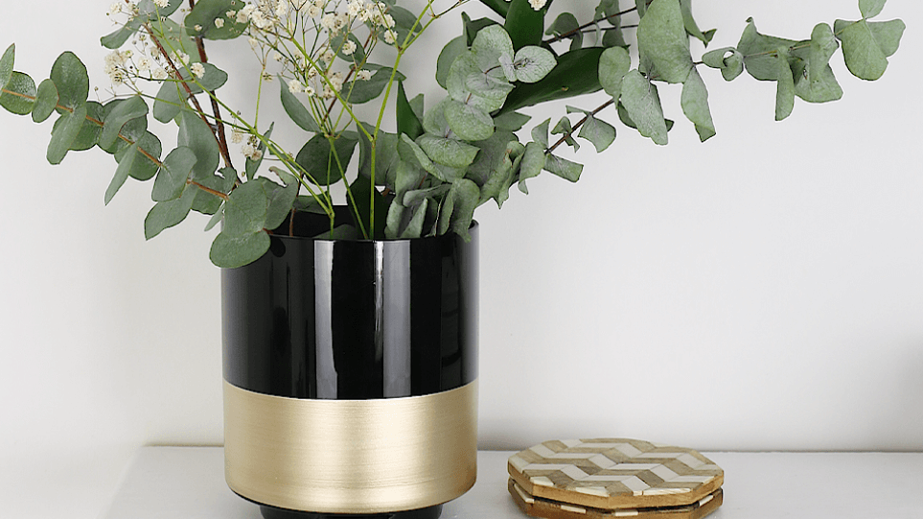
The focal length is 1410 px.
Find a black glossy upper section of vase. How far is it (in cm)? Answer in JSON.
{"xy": [353, 317], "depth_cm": 66.1}
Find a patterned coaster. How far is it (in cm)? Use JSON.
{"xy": [614, 473], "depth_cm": 71.0}
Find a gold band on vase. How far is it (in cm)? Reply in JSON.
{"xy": [352, 450], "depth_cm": 65.9}
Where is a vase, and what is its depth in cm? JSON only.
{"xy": [350, 380], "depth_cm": 66.0}
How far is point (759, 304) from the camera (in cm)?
79.2
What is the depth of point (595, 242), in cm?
79.0
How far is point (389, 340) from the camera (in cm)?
66.3
